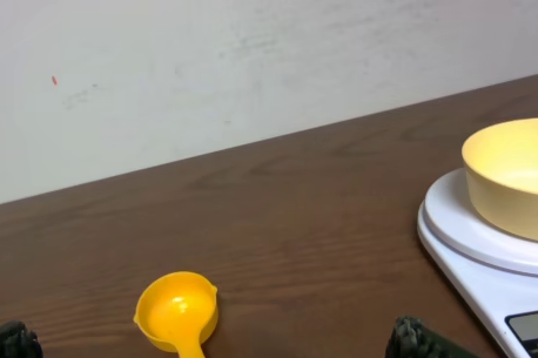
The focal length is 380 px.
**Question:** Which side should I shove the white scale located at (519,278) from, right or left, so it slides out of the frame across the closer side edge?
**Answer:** left

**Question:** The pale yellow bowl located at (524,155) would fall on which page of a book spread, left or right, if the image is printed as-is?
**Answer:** right

